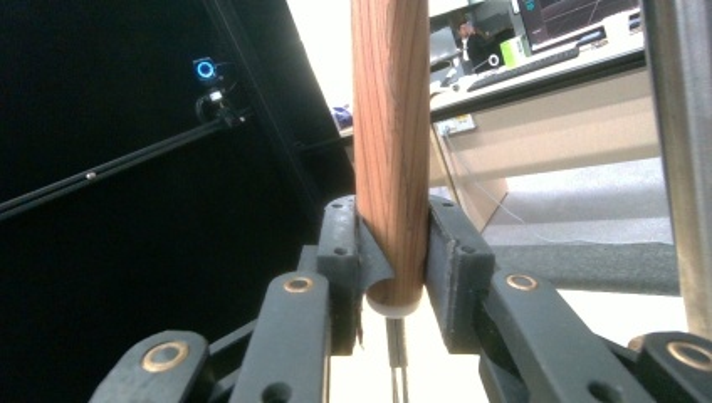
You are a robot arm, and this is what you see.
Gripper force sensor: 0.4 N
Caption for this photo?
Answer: A robot gripper holds a wood-grained handle in a workspace with a desk and dark panels.
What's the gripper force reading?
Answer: 0.4 N
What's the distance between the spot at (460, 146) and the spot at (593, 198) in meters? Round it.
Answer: About 0.91 m.
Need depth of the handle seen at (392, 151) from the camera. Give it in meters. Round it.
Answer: About 0.09 m.
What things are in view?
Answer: A gripper, a wood-grained handle, a camera-like device with a glowing blue ring, a desk, a keyboard, a monitor, a metal post and a person in the background.
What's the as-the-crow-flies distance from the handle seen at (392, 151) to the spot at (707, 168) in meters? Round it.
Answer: About 0.08 m.
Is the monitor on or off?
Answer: On
